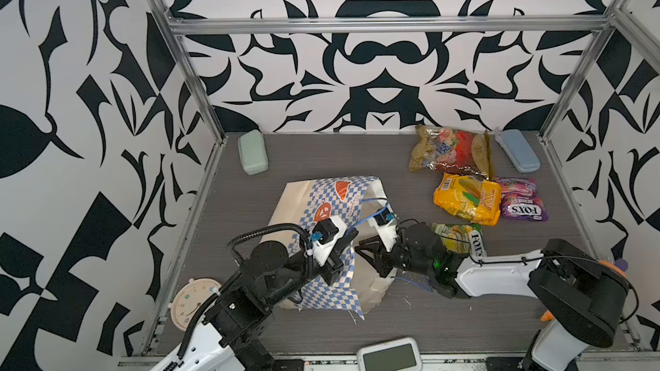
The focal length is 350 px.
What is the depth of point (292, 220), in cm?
81.6
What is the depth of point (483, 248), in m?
0.93
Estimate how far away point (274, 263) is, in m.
0.52
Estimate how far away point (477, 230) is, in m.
0.97
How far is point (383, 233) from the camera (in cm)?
76.2
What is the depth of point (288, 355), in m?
0.79
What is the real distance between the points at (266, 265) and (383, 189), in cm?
37.9
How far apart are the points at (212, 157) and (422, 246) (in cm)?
89.8
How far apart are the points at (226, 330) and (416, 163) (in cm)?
75.0
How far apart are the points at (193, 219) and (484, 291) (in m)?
0.89
